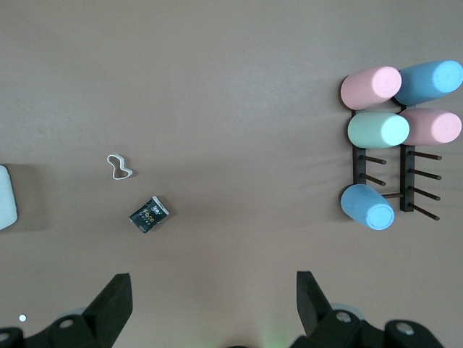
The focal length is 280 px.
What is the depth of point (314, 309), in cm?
11.5
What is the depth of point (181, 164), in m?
0.628
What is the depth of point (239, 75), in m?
0.590
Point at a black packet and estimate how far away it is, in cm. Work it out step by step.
Position in the image: (153, 212)
Edges: (136, 226), (162, 204)
Size in the image = sqrt((162 - 136)**2 + (226 - 204)**2) = 34 px
Physical size ~ 8.1 cm
Distance = focal length * physical size / size in the image = 280 * 8.1 / 34 = 66.7 cm
